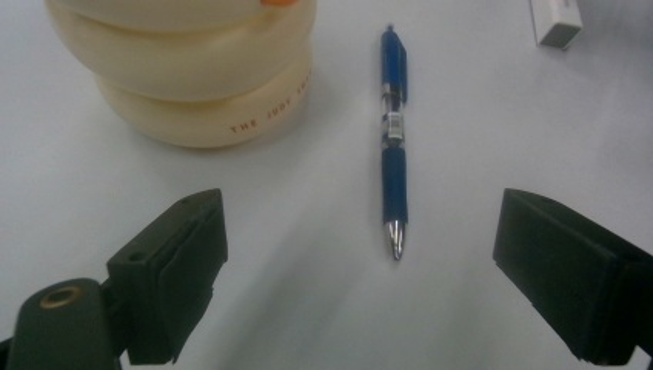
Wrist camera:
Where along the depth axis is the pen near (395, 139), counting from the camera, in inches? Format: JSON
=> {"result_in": 6.6}
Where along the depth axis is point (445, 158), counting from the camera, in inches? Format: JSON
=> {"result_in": 7.0}
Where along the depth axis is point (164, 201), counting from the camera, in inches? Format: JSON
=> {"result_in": 5.9}
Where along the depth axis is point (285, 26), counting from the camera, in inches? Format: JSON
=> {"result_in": 4.9}
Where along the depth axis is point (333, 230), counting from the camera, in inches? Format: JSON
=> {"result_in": 6.0}
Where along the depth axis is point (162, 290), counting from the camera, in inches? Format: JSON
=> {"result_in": 2.5}
